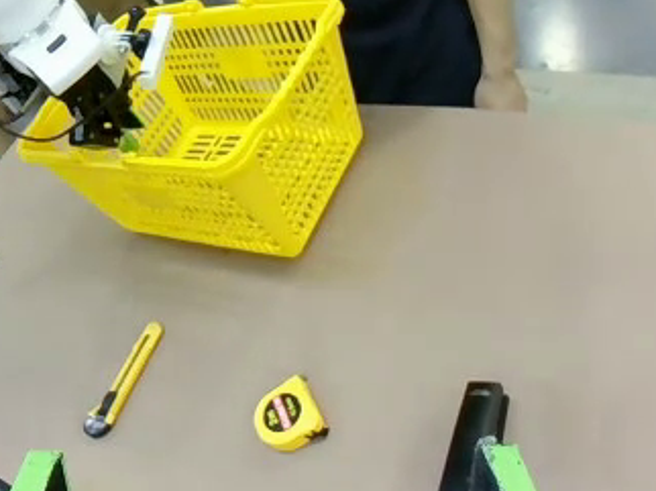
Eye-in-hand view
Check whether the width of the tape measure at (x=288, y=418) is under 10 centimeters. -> yep
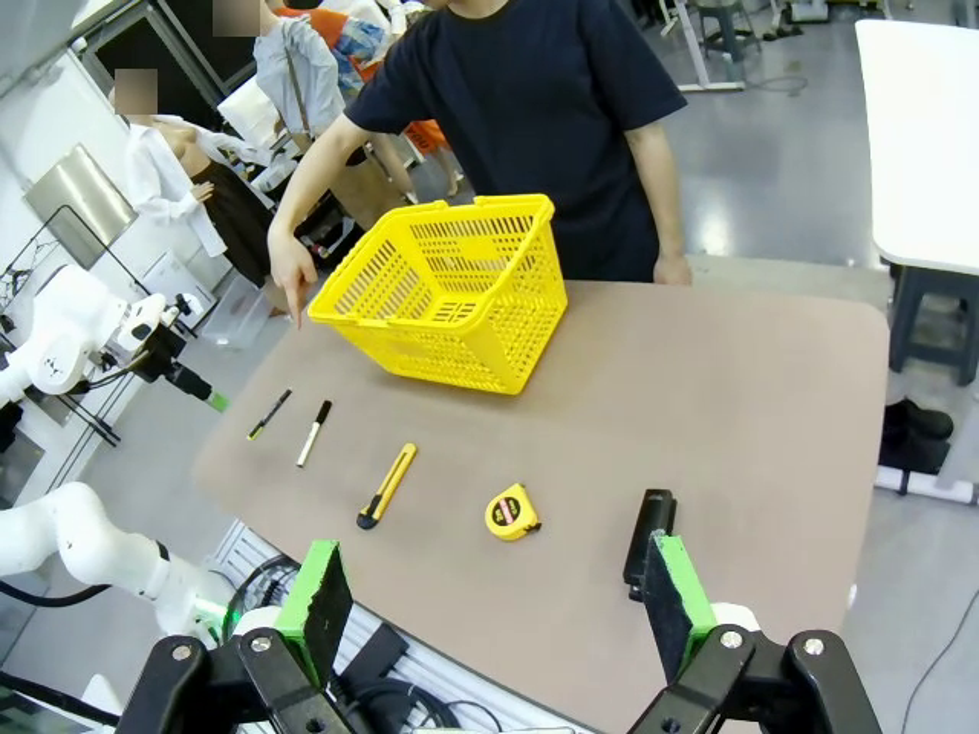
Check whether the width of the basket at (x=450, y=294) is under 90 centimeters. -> yep
